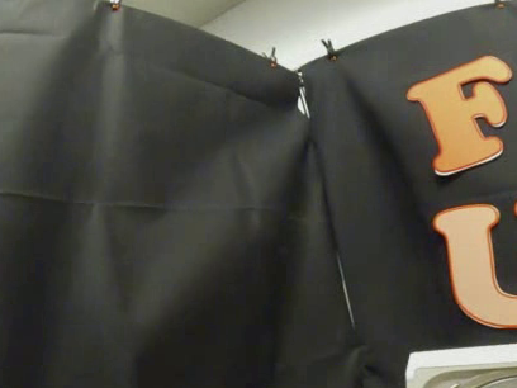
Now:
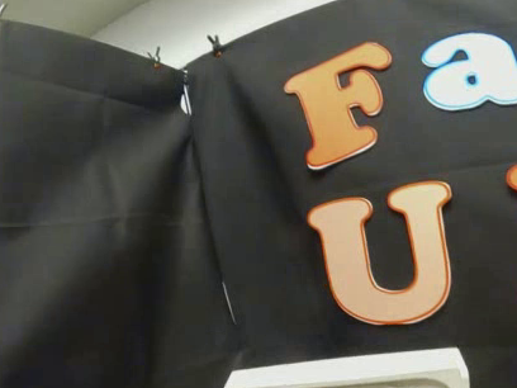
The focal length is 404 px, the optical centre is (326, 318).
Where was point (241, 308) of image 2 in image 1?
[359, 307]
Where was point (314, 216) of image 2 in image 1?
[440, 220]
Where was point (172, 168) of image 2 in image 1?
[297, 165]
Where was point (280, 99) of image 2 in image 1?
[403, 106]
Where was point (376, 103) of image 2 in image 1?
[501, 115]
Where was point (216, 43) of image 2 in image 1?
[329, 47]
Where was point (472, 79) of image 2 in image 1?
out of view
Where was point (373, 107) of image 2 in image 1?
[497, 118]
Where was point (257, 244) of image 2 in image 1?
[381, 244]
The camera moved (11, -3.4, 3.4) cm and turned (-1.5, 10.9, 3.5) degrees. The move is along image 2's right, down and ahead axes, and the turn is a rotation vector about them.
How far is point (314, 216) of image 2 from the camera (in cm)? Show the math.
Same point in image 1: (440, 220)
Lens distortion: too large to triangulate
Depth: about 89.8 cm
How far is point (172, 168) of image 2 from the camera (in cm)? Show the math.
Same point in image 1: (297, 165)
Lens distortion: too large to triangulate
Depth: about 99.5 cm
